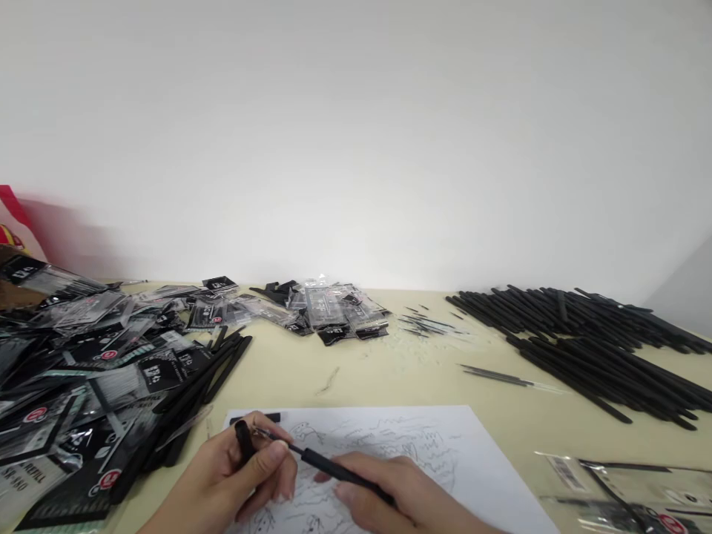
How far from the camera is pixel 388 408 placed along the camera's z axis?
0.303m

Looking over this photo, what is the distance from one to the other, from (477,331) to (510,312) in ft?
0.396

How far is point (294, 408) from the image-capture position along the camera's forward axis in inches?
10.89

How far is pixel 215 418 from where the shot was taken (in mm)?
248

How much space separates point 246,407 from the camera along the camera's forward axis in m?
0.270

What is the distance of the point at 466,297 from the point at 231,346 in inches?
21.86

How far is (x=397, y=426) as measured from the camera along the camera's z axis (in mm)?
282

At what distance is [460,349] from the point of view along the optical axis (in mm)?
442

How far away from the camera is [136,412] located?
23.4 cm

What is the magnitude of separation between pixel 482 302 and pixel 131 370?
2.229ft

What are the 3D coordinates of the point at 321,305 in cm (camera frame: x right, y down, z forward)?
(-7.3, 10.5, 47.5)

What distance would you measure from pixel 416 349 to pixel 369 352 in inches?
3.36

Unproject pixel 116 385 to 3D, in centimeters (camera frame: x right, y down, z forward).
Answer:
(-28.6, 18.9, 24.0)

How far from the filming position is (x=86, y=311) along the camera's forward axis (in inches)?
11.48

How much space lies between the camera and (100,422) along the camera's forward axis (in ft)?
0.678

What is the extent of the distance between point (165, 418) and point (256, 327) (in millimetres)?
201

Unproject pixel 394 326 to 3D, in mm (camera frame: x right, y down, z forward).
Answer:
(73, 158, 482)
